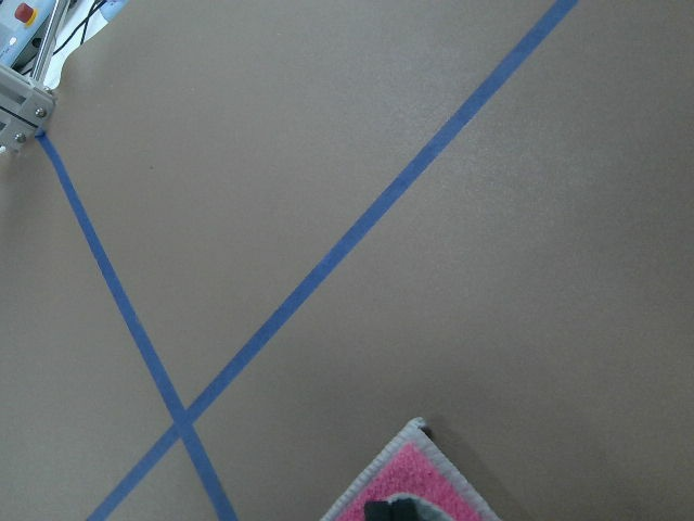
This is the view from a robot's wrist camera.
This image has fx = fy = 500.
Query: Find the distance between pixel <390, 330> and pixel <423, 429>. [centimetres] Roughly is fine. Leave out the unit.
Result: 5
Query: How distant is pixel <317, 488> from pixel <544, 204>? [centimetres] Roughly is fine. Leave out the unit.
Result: 17
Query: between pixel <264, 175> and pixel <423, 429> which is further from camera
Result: pixel <264, 175>
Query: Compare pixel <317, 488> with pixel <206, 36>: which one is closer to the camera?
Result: pixel <317, 488>
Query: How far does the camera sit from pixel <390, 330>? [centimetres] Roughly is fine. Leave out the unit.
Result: 25
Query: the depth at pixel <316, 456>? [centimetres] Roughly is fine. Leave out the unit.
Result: 24
